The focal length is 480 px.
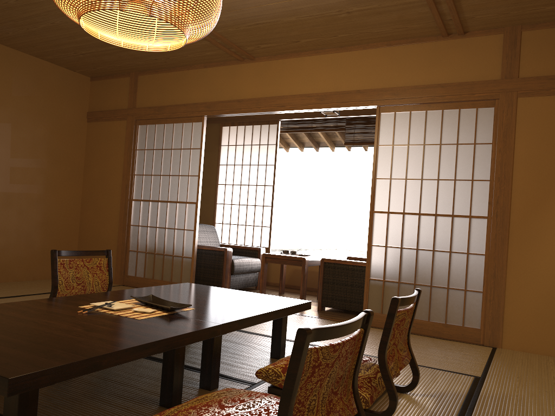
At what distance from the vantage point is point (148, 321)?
83.4 inches

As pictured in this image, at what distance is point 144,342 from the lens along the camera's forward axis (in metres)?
1.77

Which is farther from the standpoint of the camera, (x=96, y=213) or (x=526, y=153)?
(x=96, y=213)

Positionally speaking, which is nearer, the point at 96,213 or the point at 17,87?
the point at 17,87

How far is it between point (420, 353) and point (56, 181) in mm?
4499

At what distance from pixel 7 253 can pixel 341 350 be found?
4.84 m

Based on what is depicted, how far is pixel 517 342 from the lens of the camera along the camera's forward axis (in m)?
3.63

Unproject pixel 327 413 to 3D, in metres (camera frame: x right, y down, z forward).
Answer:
(0.15, 0.60, 1.47)

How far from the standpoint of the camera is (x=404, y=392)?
2.47 m

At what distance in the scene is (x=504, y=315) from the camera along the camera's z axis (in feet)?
12.1

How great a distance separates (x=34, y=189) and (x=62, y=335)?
419 centimetres

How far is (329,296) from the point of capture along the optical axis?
4.74 metres

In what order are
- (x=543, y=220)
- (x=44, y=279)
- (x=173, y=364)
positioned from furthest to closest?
(x=44, y=279) → (x=543, y=220) → (x=173, y=364)

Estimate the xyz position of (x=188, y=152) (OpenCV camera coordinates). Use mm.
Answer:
(-1642, -1207, 8903)

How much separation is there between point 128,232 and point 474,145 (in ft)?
12.6

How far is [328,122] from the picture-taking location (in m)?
6.35

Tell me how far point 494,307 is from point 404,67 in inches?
83.2

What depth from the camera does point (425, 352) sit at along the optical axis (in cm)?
337

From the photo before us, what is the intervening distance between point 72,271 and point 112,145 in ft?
8.94

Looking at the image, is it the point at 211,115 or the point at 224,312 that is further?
the point at 211,115

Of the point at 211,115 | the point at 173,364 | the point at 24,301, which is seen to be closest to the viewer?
the point at 173,364

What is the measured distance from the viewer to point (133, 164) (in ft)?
18.4

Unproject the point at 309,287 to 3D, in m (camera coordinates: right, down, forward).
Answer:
(0.42, 0.92, 6.29)
